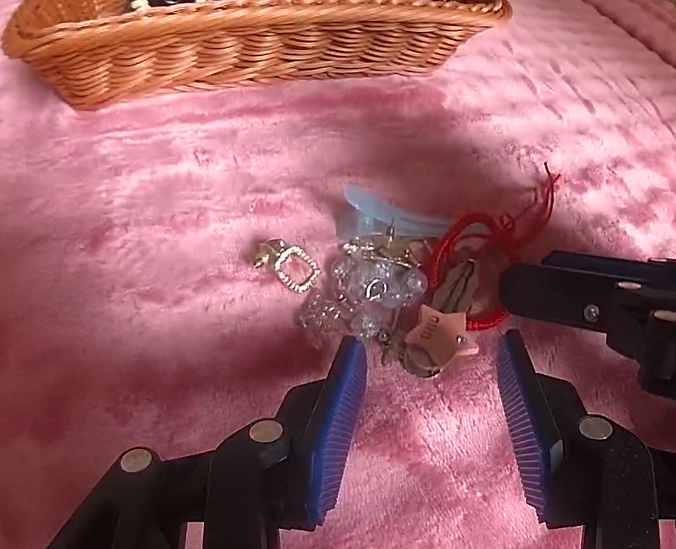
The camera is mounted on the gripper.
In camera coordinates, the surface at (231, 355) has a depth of 0.137 m.
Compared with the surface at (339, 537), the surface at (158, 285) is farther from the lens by 0.041 m.
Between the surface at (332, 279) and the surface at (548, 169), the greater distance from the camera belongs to the surface at (548, 169).
